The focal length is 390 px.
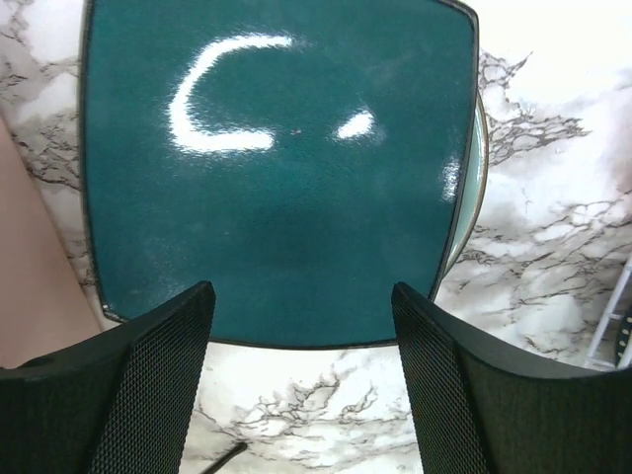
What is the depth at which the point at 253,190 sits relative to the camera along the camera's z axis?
0.195 m

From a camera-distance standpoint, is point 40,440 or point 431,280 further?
point 431,280

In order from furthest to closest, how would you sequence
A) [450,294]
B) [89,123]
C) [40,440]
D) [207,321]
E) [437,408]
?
[450,294] > [89,123] > [207,321] > [437,408] > [40,440]

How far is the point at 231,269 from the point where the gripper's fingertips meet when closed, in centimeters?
6.5

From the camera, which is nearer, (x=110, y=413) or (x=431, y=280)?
(x=110, y=413)

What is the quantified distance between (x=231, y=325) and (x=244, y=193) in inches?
2.79

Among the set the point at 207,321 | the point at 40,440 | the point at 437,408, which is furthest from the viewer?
the point at 207,321

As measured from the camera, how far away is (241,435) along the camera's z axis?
0.878ft

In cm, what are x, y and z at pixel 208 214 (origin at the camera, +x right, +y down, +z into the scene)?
(-5.5, -1.4, 19.5)

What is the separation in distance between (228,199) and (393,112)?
3.61 inches

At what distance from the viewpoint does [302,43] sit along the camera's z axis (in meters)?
0.178

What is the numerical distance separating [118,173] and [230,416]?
175mm

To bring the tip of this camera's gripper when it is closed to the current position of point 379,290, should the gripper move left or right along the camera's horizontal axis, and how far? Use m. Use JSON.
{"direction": "right", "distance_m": 0.039}

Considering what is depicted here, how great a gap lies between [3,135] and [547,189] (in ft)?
1.014

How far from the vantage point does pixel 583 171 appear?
0.230 meters

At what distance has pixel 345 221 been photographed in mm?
199

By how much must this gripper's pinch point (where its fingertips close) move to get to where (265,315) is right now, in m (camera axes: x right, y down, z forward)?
(-0.022, 0.021, 0.058)

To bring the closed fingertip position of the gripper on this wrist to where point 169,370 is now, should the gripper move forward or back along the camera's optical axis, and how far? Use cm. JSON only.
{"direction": "back", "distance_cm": 4.2}

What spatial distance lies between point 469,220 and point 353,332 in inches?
3.35

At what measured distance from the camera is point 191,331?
124 millimetres

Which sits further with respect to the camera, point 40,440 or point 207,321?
point 207,321

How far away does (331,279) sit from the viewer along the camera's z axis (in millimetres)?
204

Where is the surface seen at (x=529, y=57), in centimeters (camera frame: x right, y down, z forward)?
(11.8, -10.3, 21.4)

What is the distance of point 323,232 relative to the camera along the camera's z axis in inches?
7.87

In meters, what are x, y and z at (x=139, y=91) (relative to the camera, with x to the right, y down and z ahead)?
(-0.083, -0.070, 0.178)

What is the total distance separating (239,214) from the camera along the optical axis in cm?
19.7
